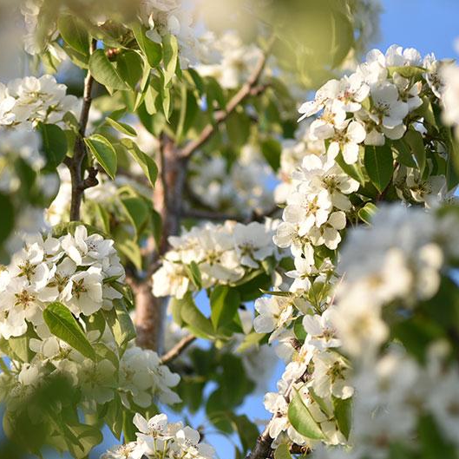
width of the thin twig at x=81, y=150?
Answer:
0.9 cm.
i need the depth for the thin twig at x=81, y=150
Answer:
129.5 cm.
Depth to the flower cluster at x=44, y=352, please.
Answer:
120.2 cm.
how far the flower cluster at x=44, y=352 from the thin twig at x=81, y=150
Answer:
19.5 cm.
